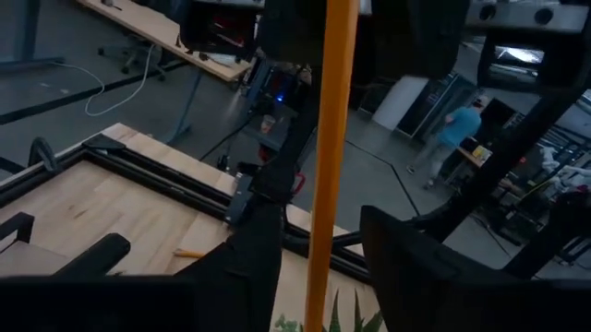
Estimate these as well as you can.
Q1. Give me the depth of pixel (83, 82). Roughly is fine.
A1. 2.5 m from the camera.

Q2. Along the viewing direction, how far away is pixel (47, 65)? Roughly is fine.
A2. I'd say 2.5 m.

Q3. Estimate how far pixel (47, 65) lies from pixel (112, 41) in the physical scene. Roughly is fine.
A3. Around 1.2 m, point to point.

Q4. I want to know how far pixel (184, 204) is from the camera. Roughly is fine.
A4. Pixel (184, 204) sits about 0.6 m away.

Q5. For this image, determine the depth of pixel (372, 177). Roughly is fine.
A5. 4.0 m, roughly.

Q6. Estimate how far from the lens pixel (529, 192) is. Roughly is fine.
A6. 3.9 m or so.

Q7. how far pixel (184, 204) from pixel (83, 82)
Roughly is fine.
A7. About 2.6 m.

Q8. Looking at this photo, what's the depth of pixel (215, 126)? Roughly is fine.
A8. Its depth is about 3.0 m.

